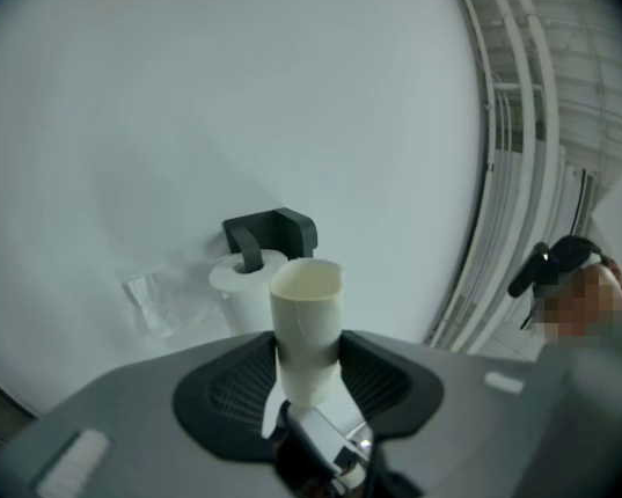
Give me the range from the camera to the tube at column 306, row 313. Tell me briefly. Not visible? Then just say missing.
Looks like 7.1 centimetres.
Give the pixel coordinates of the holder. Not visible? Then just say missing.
column 271, row 232
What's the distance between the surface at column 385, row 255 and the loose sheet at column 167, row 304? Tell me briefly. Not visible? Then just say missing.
I get 49.3 centimetres.
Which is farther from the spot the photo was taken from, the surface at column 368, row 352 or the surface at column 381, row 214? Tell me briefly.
The surface at column 381, row 214 is more distant.
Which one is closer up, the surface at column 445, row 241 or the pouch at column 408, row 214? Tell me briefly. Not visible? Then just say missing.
missing
